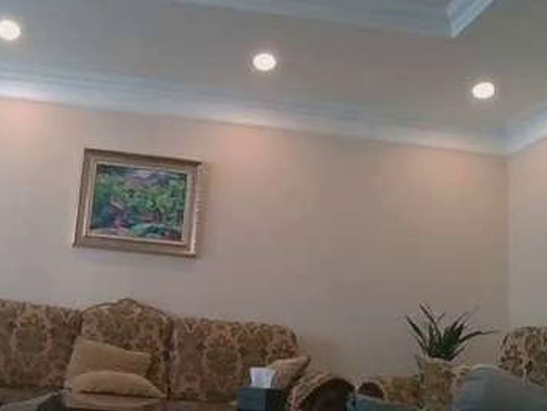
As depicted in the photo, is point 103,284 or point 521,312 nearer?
point 103,284

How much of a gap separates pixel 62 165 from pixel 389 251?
2.248 m

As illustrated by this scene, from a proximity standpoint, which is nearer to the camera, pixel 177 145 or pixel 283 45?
pixel 283 45

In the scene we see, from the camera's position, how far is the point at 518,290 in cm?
434.5

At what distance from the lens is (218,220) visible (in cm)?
401.3

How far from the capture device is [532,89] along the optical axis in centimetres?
419.6

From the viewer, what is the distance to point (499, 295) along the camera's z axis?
4407 millimetres

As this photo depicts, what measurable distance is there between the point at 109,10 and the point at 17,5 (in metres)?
0.505

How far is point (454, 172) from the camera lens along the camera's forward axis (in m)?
4.579

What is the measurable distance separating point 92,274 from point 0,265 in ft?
1.877

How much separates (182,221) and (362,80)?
1.448 metres

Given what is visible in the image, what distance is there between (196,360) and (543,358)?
1.726 metres

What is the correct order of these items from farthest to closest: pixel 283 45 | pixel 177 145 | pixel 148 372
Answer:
pixel 177 145 → pixel 283 45 → pixel 148 372

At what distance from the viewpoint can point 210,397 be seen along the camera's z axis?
3.325m

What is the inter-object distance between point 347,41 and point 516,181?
176.5 cm

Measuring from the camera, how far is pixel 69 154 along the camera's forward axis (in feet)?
12.662

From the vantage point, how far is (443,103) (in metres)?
4.382

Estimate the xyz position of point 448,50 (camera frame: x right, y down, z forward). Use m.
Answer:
(0.972, -0.868, 3.747)

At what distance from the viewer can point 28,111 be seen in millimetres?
3863

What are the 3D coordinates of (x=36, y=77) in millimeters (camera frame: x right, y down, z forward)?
(-1556, -851, 3909)

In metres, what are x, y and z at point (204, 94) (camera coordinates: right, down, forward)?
(-0.478, -0.750, 4.198)

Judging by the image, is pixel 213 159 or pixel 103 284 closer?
pixel 103 284

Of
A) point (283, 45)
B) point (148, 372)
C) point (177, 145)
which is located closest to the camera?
point (148, 372)
